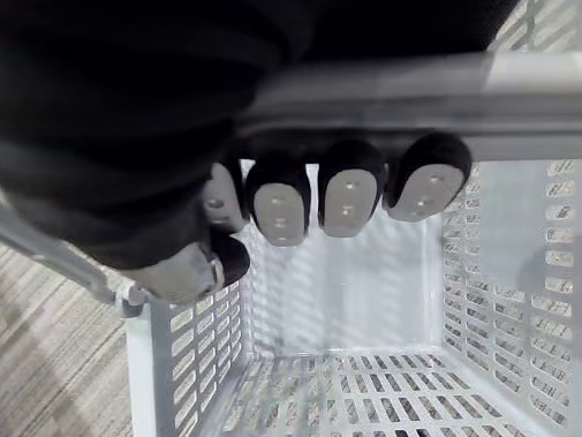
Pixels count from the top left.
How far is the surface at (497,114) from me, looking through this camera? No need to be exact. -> 0.07 m
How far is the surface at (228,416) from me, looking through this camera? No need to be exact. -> 0.25 m
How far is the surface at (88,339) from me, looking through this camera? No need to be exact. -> 0.80 m
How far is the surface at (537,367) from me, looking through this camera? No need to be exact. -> 0.22 m
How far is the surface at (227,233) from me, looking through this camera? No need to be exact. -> 0.10 m
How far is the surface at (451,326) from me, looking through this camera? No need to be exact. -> 0.34 m
